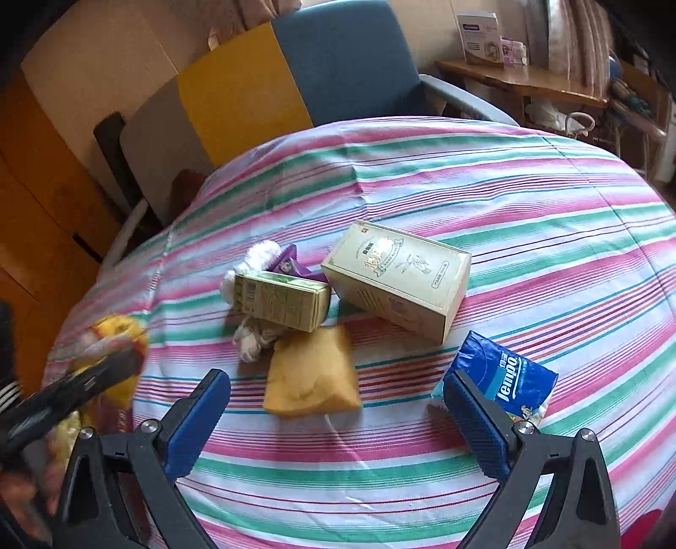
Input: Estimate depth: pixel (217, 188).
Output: 35.4 cm
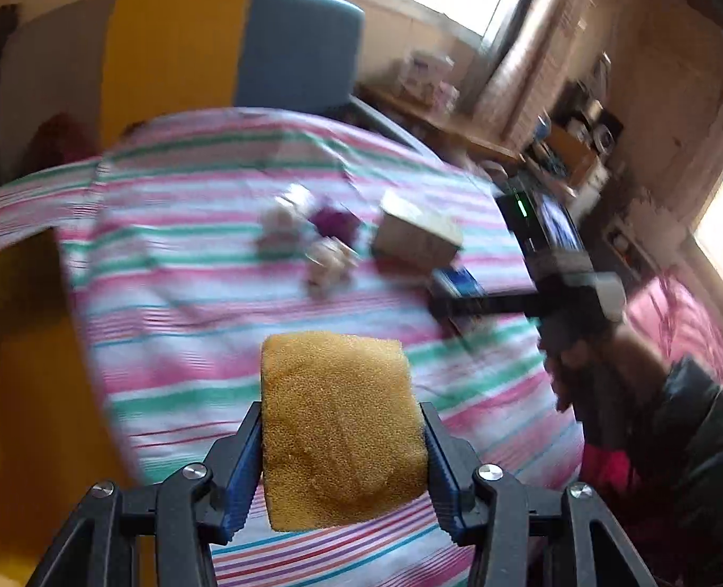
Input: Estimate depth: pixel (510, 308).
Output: 22.6 cm
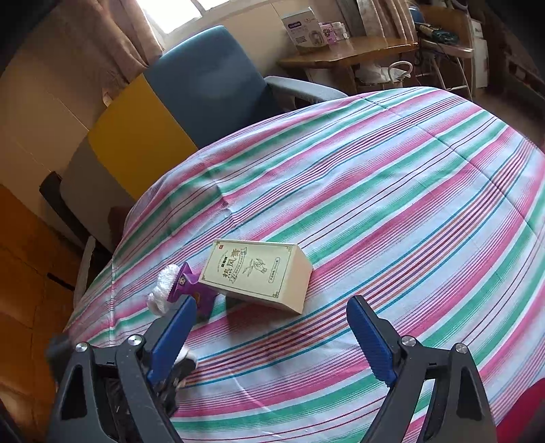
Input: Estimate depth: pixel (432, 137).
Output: 21.5 cm
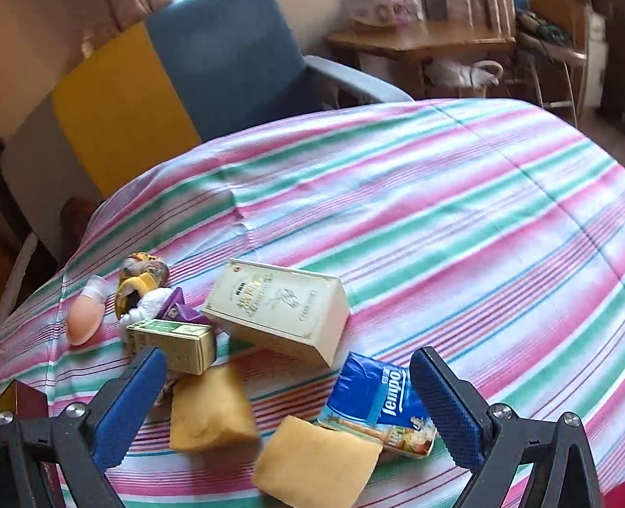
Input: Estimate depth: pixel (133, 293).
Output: 25.6 cm
